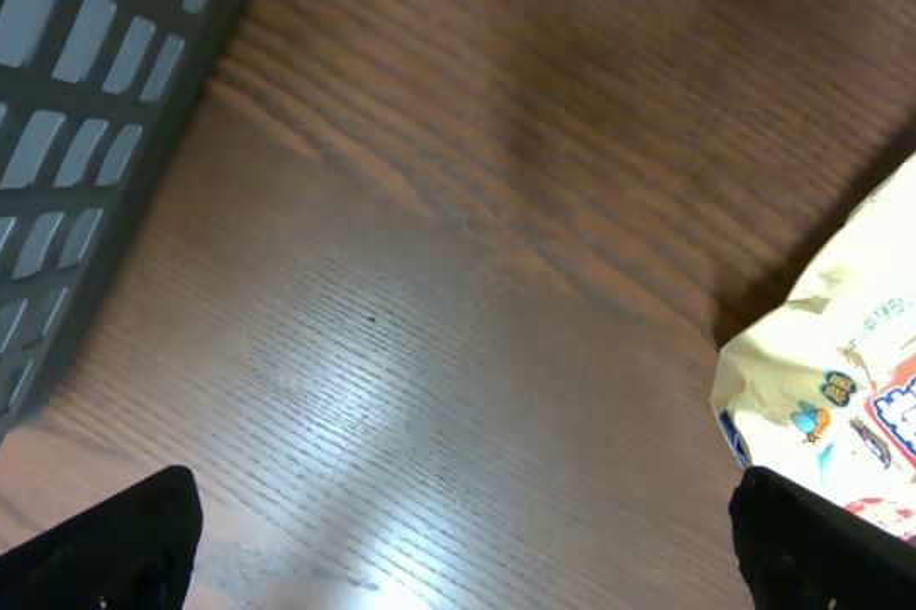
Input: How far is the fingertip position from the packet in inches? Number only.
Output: 8.1
